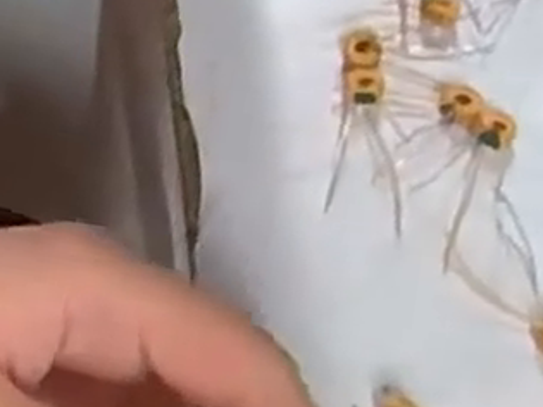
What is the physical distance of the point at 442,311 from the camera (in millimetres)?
343

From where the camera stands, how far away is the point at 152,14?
0.52 meters

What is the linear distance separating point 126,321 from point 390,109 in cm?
13.1

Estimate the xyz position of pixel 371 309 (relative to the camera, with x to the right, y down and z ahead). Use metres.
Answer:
(0.026, 0.028, 0.341)

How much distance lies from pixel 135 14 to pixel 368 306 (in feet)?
0.72

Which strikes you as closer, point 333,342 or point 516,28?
point 333,342

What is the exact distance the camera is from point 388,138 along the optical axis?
36.0 centimetres

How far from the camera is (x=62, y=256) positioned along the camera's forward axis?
10.21 inches

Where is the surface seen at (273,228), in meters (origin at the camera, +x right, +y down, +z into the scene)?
(0.000, 0.007, 0.346)

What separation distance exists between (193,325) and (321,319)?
0.08 metres

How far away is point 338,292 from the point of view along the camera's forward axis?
34.2cm

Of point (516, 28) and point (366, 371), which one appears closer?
point (366, 371)

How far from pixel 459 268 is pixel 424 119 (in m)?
0.04

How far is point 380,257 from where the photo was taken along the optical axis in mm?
349

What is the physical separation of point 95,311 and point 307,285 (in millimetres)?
94

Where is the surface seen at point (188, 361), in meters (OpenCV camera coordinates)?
(-0.017, 0.033, 0.263)

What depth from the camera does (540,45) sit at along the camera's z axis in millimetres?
381

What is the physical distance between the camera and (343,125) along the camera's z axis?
36.1cm

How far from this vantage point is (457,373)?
0.34m

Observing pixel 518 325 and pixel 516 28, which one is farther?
pixel 516 28
